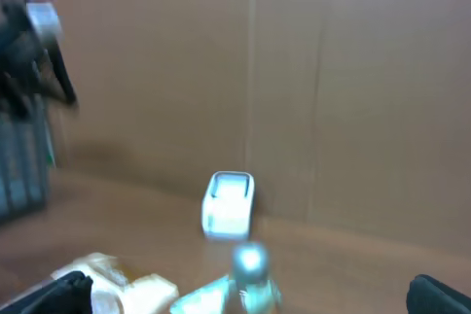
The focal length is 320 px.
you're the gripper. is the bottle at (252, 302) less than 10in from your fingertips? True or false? true
